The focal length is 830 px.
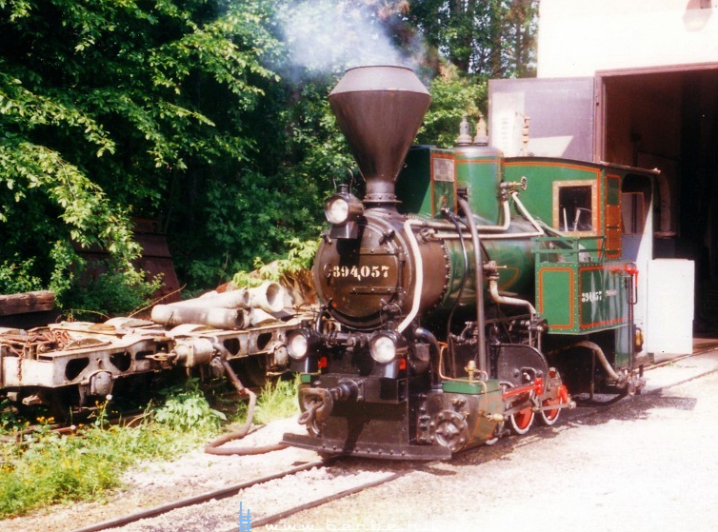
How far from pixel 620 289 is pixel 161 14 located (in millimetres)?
7255

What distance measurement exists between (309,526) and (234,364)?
4.20 metres

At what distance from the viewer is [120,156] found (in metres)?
10.9

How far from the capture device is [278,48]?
12.8 metres

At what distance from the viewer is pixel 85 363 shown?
6867 mm

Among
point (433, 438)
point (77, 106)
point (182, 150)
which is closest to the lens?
point (433, 438)

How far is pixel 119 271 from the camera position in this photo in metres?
10.9

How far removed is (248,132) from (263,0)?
236 centimetres

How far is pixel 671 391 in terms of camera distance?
10746 millimetres

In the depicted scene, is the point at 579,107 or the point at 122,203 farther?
the point at 579,107

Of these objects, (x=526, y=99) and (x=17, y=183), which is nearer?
(x=17, y=183)

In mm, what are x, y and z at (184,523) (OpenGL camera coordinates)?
(-1094, -1616, -5190)

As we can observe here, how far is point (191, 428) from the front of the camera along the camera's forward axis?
765 cm

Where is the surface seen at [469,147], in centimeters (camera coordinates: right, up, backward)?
(106, 114, -798)

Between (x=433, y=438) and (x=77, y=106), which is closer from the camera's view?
(x=433, y=438)

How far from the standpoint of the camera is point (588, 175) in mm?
8295

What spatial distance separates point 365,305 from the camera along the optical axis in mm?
6530

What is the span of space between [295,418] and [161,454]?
6.43 feet

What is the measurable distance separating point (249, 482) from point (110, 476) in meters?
1.01

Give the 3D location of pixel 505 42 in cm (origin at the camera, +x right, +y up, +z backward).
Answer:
(397, 608, -2266)

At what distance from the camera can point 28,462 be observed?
6306mm

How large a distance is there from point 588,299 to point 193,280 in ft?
23.9

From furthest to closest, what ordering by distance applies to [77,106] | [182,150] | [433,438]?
[182,150] → [77,106] → [433,438]
